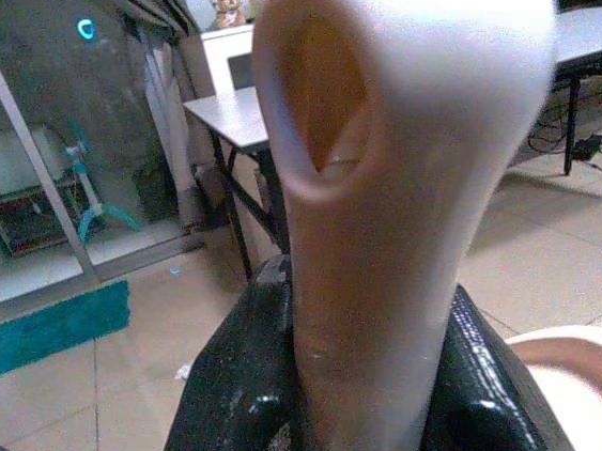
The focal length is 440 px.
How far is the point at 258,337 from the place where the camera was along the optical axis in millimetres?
61

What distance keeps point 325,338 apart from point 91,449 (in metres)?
1.149

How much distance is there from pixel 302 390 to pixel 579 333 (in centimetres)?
61.0

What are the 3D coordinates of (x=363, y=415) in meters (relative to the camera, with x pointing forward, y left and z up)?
(0.059, -0.008, -0.026)

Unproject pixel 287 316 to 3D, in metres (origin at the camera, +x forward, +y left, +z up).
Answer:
(0.063, 0.002, -0.013)

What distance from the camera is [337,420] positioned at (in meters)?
0.061

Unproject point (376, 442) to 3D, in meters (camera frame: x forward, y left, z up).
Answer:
(0.061, -0.011, -0.031)

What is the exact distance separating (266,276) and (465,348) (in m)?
0.032

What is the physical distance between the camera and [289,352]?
2.39 inches

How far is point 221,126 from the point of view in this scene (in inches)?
32.31

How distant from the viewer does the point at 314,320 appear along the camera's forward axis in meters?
0.056

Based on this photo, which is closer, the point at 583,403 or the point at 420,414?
the point at 420,414

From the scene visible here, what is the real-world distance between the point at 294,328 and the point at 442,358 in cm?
2.1

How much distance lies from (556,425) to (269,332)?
0.130 feet

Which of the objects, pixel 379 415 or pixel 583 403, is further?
pixel 583 403

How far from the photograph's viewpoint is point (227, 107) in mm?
990

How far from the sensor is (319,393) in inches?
2.39

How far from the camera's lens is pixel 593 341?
0.526 meters

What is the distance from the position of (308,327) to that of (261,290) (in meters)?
0.013

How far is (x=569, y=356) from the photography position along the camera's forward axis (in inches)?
21.73
